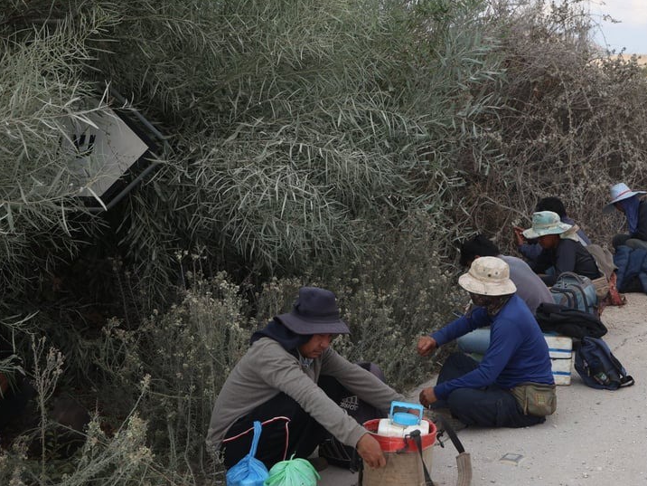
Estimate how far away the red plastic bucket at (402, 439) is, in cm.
421.1
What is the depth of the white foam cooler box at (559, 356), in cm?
608.2
